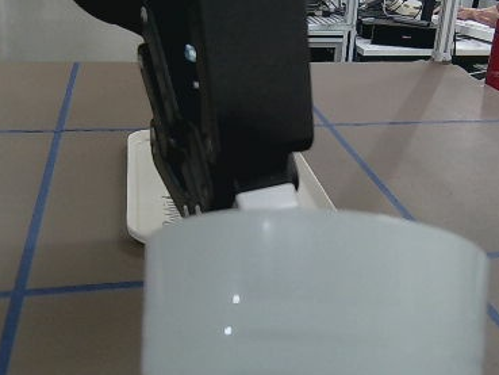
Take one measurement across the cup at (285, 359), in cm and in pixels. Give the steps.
Actual size: about 8.5 cm
Edges: (144, 359), (482, 359)
Size in pixels = 482 - 144 = 338 px
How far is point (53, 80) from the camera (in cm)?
110.7
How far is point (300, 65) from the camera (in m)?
0.180
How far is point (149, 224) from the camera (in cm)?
64.7
